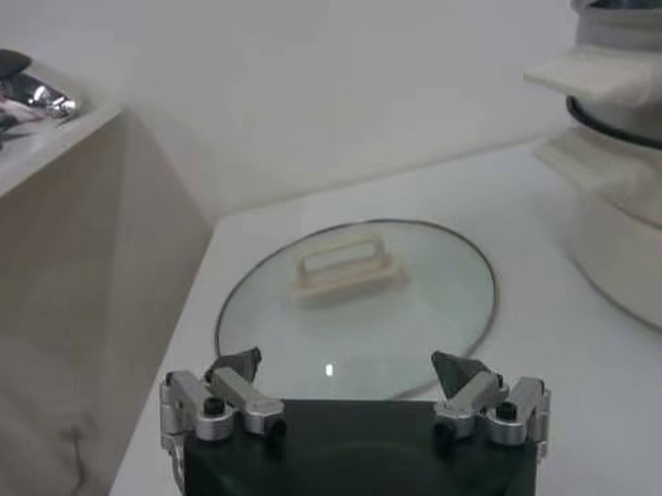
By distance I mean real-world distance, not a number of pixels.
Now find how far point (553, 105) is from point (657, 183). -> Approx. 38.9 cm
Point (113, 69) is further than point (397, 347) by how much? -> Approx. 19.8 cm
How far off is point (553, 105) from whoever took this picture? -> Approx. 61.6 cm
